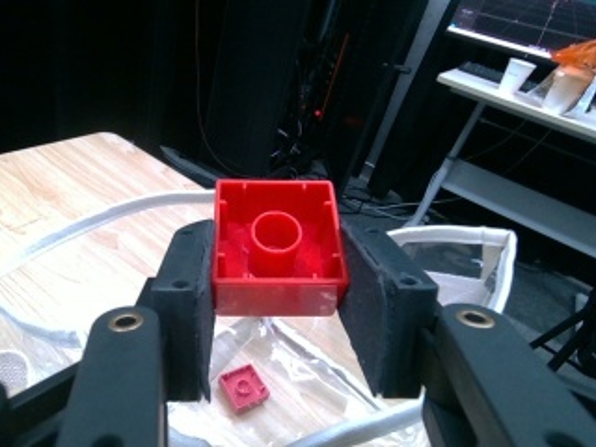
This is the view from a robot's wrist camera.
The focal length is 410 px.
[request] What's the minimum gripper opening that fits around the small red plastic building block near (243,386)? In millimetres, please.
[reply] Best guess: 29 mm.
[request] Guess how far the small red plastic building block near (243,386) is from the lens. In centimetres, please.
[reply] 33.3 cm or so.
